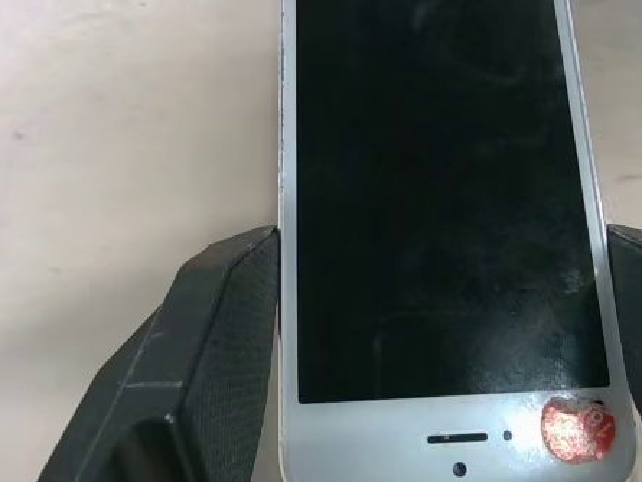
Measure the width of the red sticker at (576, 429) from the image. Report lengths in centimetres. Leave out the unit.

1.2

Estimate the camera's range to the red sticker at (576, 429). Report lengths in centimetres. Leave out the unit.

9.0

